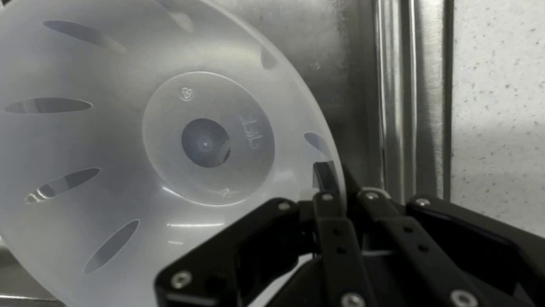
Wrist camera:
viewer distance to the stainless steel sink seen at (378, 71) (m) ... 0.252
